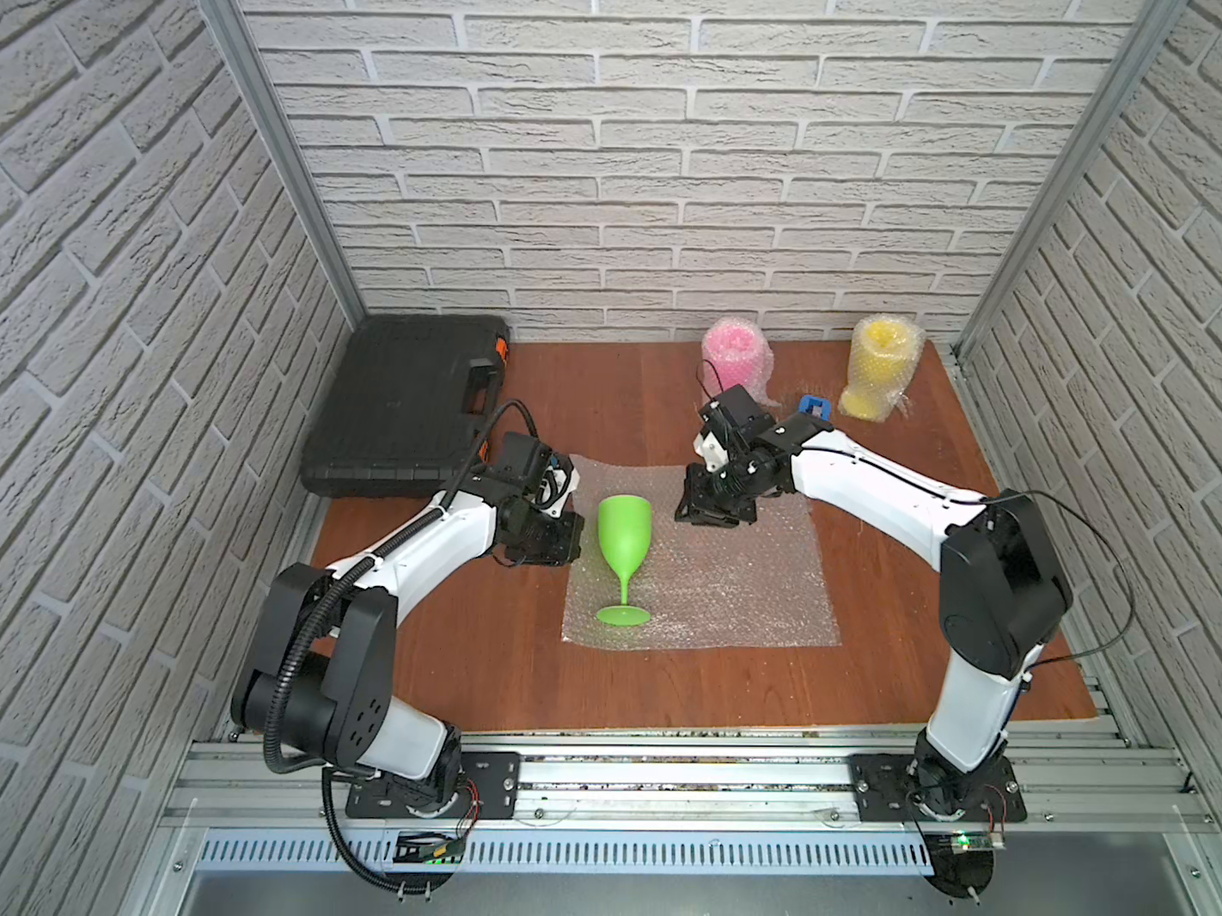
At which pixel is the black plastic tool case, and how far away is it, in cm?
(404, 410), 103.0 cm
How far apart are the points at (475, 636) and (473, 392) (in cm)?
42.2
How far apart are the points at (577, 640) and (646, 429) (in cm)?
39.5
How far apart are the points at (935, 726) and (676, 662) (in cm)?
32.8
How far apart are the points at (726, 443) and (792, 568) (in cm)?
30.7
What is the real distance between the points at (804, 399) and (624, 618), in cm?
49.1
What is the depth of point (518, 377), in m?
1.177
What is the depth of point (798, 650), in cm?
86.6
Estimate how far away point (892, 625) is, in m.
0.892
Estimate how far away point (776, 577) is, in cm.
92.6
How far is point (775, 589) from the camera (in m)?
0.915
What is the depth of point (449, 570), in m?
0.575
